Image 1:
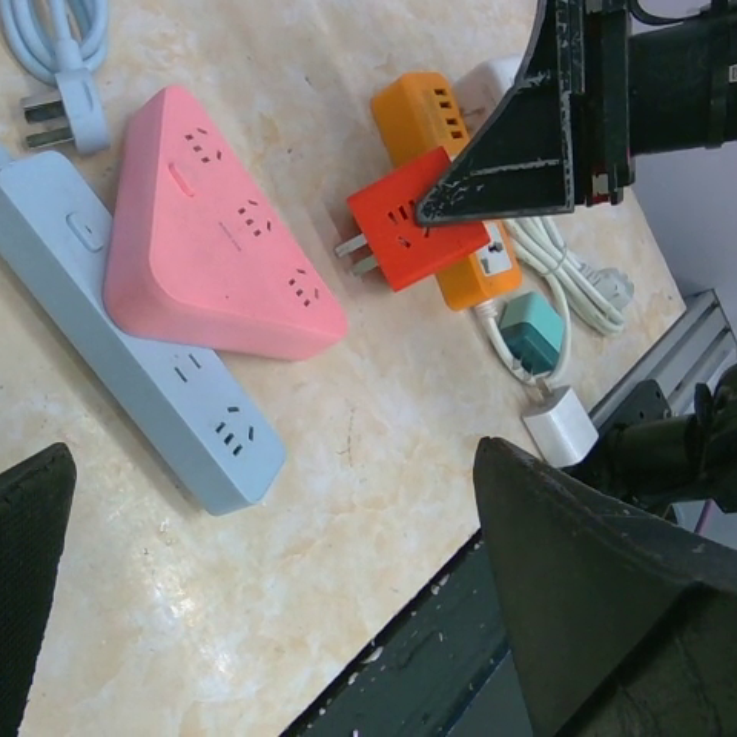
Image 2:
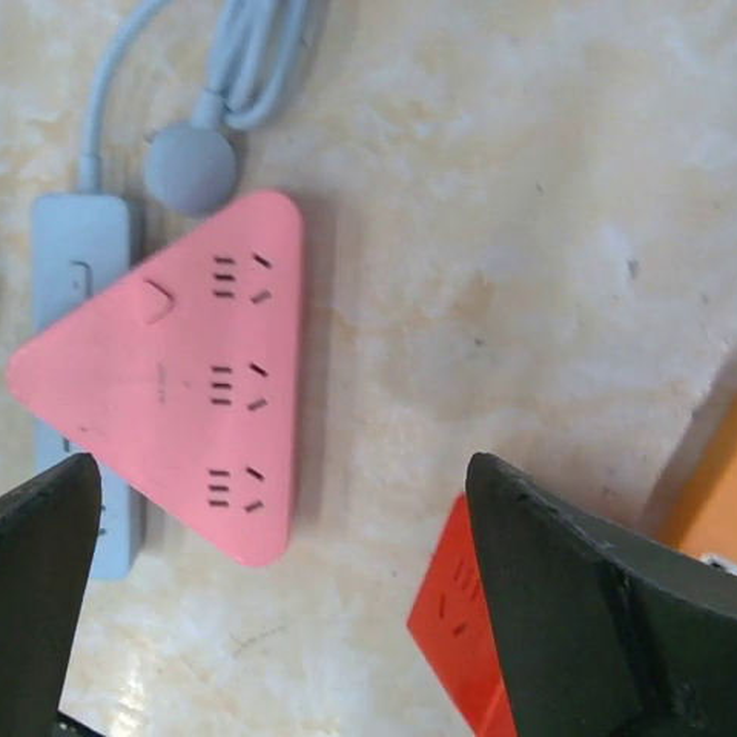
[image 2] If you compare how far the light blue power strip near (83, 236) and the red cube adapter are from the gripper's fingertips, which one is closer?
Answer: The red cube adapter
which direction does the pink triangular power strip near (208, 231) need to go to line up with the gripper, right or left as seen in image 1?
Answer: Right
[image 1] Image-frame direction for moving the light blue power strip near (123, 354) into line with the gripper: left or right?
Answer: Right
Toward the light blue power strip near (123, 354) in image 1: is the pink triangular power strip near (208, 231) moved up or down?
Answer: Down
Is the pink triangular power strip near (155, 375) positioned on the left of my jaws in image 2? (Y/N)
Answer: Y
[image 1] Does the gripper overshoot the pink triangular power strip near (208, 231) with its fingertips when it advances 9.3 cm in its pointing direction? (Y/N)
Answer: N
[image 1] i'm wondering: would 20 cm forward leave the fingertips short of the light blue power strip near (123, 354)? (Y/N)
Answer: N
